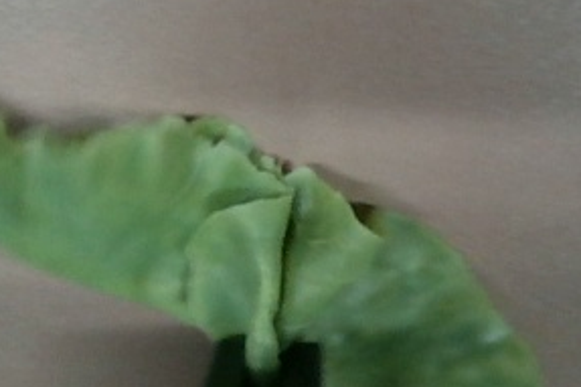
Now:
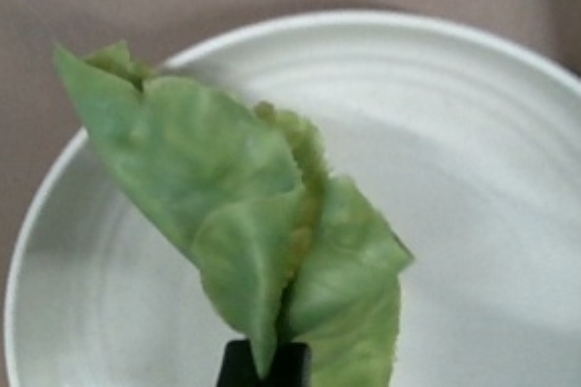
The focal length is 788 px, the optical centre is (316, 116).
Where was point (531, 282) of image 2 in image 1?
out of view
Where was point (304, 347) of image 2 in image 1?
on the gripper
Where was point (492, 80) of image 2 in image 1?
out of view
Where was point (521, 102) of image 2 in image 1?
out of view
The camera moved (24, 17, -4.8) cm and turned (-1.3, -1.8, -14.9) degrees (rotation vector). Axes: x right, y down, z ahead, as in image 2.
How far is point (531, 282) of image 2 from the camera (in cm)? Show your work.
In image 1: out of view, so can't triangulate
Estimated depth ≈ 22.4 cm
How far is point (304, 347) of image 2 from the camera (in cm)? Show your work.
In image 1: it moves with the camera, so can't triangulate
Estimated depth ≈ 15.7 cm
